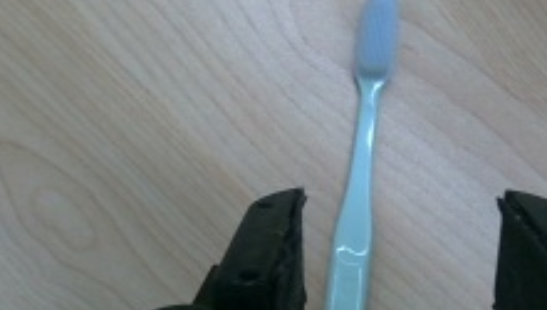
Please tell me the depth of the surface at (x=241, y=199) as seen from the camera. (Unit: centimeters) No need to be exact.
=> It's 17cm away.
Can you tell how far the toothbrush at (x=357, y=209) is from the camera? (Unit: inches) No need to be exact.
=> I'd say 7in.
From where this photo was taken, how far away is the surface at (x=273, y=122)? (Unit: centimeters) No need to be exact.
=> Approximately 18cm.
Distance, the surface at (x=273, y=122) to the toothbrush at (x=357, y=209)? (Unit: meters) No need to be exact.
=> Estimated: 0.04m.
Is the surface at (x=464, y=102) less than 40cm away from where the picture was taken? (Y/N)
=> Y
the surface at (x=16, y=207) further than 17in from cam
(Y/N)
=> N
